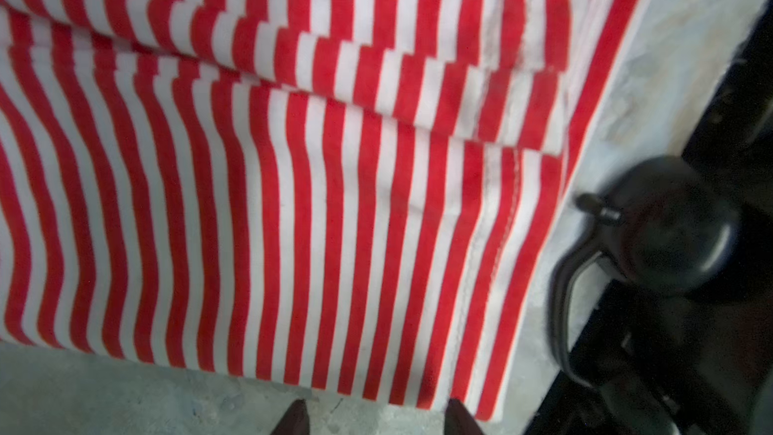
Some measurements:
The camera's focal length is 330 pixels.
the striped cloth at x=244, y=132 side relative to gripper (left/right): Left
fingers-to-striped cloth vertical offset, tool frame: 68 mm up
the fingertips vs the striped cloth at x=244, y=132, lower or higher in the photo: Lower
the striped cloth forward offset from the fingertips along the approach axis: 30 mm
